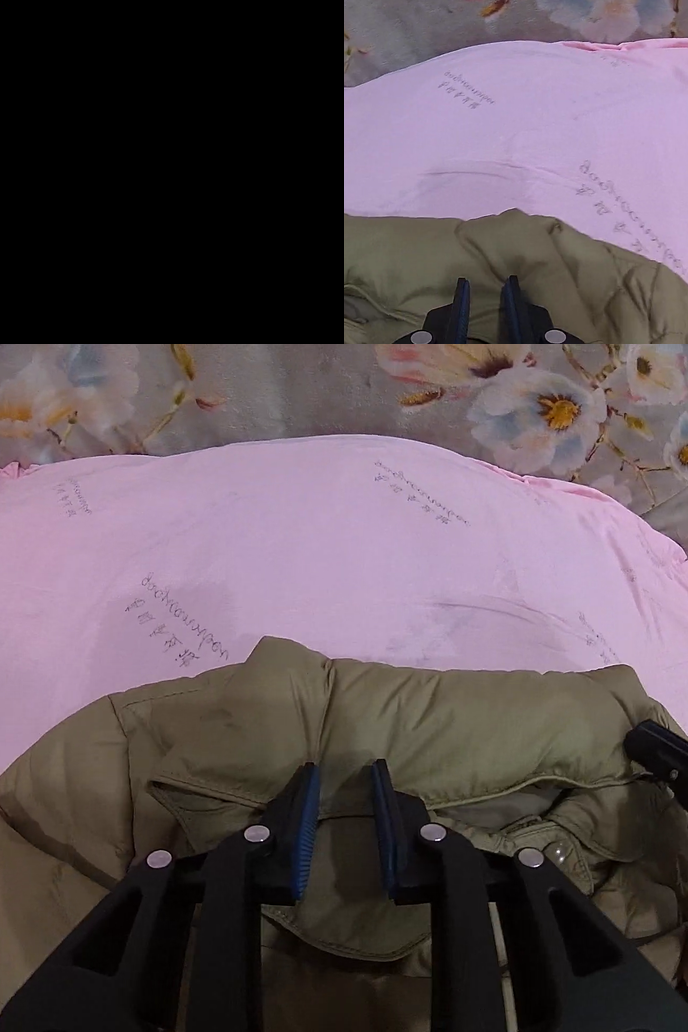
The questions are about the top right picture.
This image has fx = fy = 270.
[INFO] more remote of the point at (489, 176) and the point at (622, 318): The point at (489, 176)
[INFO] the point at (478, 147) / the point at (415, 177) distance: 2.5 inches
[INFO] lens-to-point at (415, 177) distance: 9.1 inches
